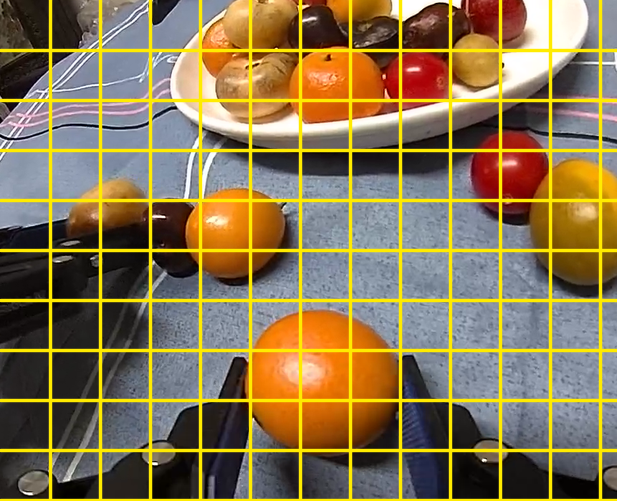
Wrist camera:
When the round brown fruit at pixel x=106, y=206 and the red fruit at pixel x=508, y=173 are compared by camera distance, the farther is the round brown fruit.
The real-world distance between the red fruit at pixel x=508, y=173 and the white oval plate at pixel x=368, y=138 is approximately 5.7cm.
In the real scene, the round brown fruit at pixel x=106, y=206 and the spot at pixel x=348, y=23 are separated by 16.6cm, point to point.
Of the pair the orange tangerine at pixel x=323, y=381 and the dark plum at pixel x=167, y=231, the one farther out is the dark plum.
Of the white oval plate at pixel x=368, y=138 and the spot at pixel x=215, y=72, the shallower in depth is the white oval plate at pixel x=368, y=138.
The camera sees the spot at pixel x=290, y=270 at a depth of 17.1cm.
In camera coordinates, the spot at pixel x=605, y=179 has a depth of 11.3cm.
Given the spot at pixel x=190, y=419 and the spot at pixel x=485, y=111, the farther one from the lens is the spot at pixel x=485, y=111.
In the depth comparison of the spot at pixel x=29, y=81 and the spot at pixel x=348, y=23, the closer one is the spot at pixel x=348, y=23.
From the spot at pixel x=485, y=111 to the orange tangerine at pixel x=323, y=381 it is 12.9cm.
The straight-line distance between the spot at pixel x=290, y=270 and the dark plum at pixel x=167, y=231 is 5.4cm.
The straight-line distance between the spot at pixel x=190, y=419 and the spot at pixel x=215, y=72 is 21.7cm.
